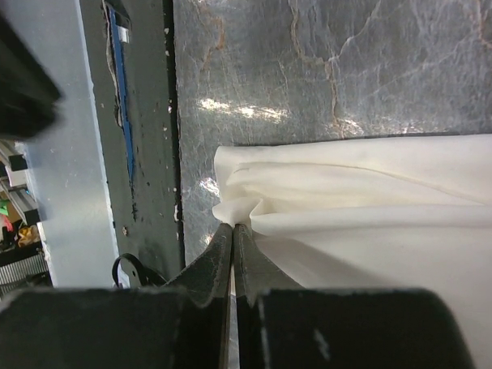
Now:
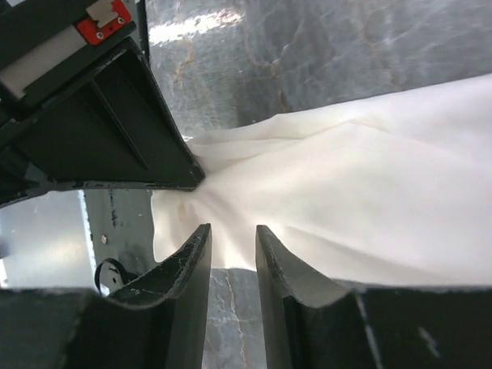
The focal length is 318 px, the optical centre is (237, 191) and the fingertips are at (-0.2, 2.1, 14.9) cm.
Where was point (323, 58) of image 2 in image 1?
[404, 62]
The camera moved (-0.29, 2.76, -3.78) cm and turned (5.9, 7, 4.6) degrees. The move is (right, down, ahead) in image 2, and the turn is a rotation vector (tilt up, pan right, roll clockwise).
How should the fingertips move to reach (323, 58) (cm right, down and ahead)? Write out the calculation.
Same point in image 1: (404, 62)
Lens distortion: small
Corrected for the turn = (404, 62) rotated by (-5.9, -7, -4.6) degrees = (344, 94)
Disparity in y = 94 - 58 = 36 px
Pixels from centre = 94 - 191 = -97 px
Depth = (focal length * move down - pixels from centre * move ahead) / disparity = (318 * 2.76 - (-97) * (-3.78)) / 36 = (877.68 - 366.66) / 36 = 511.02 / 36 = 14.2 cm
Right of the camera = (x - centre x) * depth / focal length = (323 - 237) * 14.2 / 318 = 3.8 cm
Down from the camera = (y - centre y) * depth / focal length = (58 - 191) * 14.2 / 318 = -5.9 cm
Offset = (right, down, depth) - fingertips = (3.8, -5.9, 14.2) - (-0.2, 2.1, 14.9) = (4.0, -8.0, -0.7) cm
Between the fingers? no
